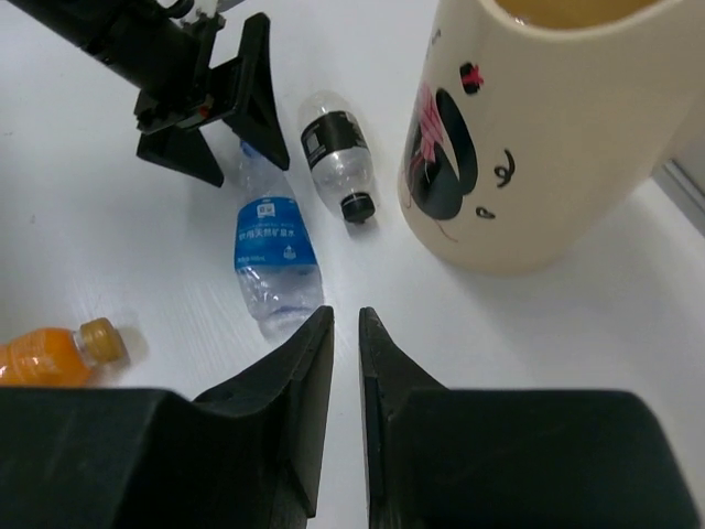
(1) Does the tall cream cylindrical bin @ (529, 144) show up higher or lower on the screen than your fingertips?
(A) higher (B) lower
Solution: (A) higher
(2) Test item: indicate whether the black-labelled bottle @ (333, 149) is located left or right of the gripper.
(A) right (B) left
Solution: (B) left
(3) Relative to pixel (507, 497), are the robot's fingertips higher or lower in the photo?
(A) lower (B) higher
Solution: (B) higher
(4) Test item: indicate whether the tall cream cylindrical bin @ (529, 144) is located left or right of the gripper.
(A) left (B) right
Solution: (B) right
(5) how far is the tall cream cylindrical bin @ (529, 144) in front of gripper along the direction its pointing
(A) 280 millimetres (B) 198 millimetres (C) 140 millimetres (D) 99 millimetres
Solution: (C) 140 millimetres
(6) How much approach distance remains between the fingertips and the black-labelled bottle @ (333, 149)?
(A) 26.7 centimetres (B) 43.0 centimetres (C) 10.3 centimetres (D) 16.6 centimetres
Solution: (A) 26.7 centimetres
